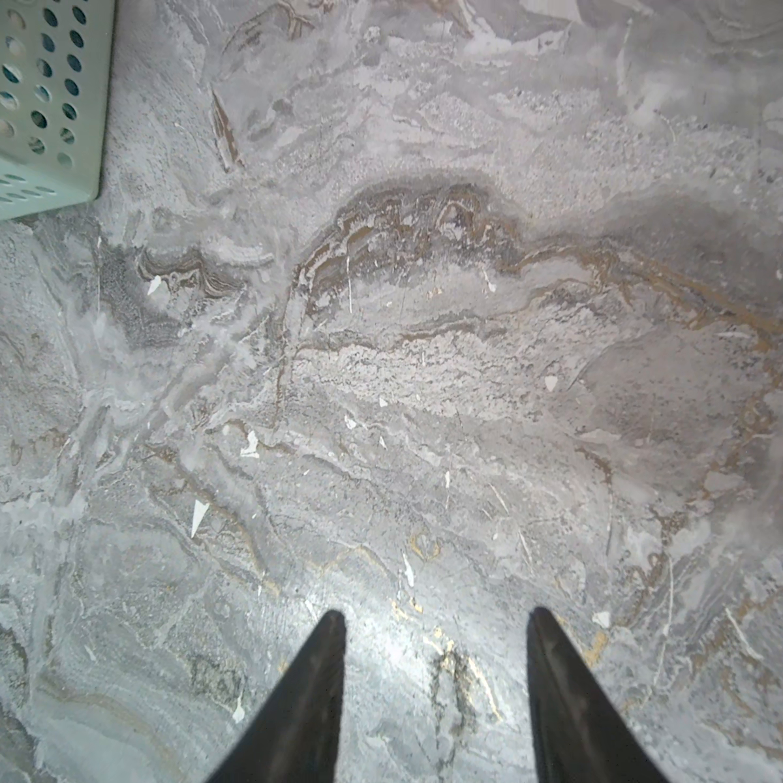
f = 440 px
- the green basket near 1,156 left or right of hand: Left
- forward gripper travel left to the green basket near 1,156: 8.0 in
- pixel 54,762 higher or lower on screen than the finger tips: Lower
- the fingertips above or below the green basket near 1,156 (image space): Below
